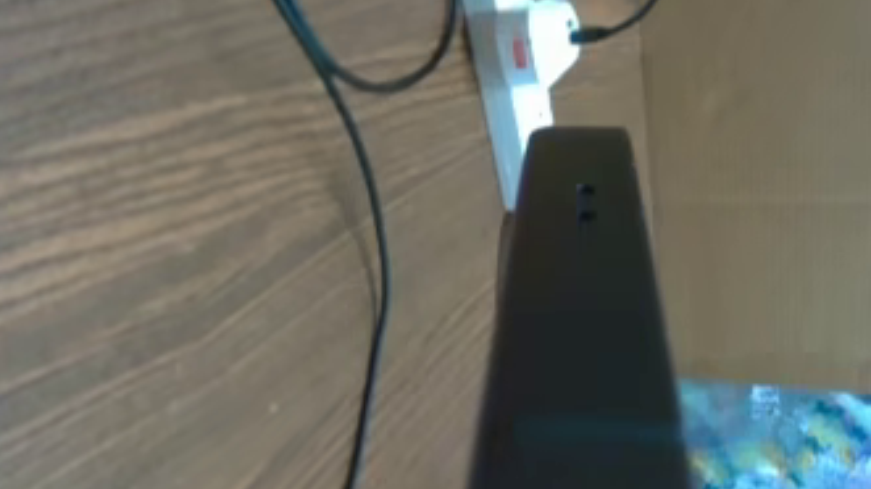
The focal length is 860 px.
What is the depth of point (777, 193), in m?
0.874
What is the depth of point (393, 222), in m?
0.491
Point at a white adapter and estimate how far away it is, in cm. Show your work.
Location: (522, 24)
Edges: (474, 62), (571, 42)
Size in the image = sqrt((571 - 474)^2 + (62 - 42)^2) = 99 px
Physical size ≈ 6.4 cm
Distance = focal length * physical size / size in the image = 860 * 6.4 / 99 = 55.6 cm
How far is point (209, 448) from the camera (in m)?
0.372
